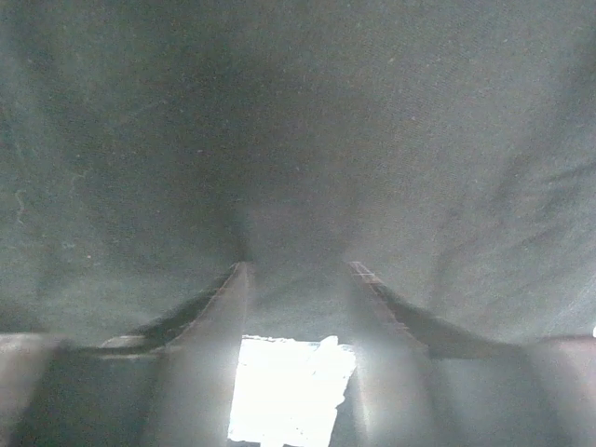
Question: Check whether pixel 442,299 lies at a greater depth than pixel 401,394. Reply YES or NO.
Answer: YES

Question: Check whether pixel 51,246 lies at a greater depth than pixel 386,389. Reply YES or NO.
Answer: YES

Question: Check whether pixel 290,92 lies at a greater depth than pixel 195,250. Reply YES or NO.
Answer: NO

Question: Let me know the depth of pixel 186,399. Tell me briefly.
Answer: Somewhere near 66 mm.

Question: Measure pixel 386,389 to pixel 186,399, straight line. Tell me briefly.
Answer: It comes to 40 mm.

